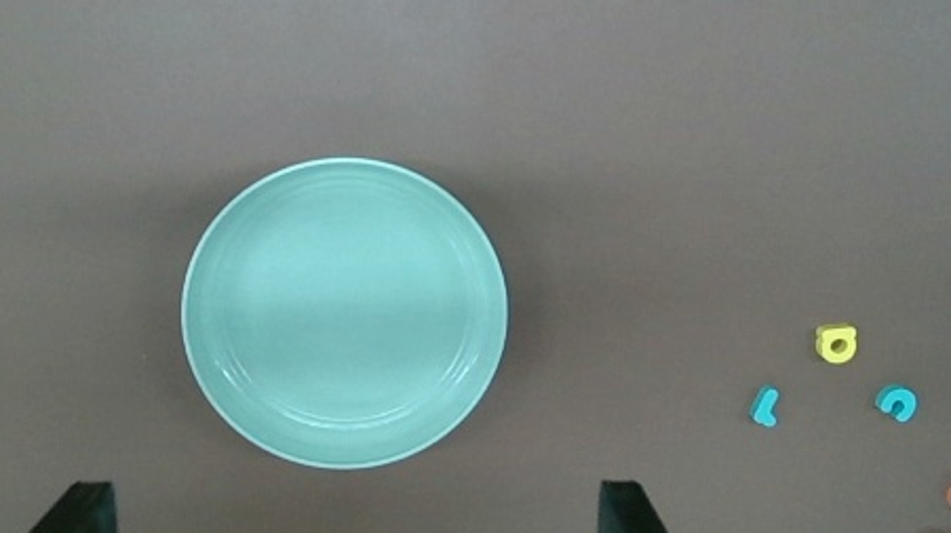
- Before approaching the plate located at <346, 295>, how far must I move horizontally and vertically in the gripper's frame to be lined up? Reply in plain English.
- The in-plane displacement from the gripper axis to the plate located at <346, 295> amounts to 3.1 centimetres left and 3.6 centimetres down.
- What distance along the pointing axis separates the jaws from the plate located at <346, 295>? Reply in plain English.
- The forward distance from the fingertips along the approach axis to the plate located at <346, 295> is 35.2 centimetres.
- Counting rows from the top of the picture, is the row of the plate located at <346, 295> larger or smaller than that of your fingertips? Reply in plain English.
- The row number is smaller for the plate located at <346, 295>.
